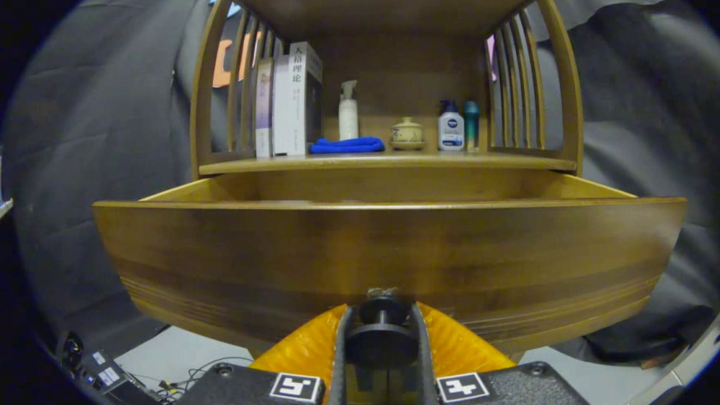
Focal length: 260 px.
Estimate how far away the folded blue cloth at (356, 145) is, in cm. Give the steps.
Physical size ≈ 14.3 cm
Edges: (310, 147), (384, 144)
Apparent size = √((384 - 310)² + (147 - 144)²) = 74 px
Depth = focal length × physical size / apparent size = 260 × 14.3 / 74 = 50.2 cm
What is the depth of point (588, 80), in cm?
67.1
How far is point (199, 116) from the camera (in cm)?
28.8
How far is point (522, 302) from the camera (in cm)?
14.6
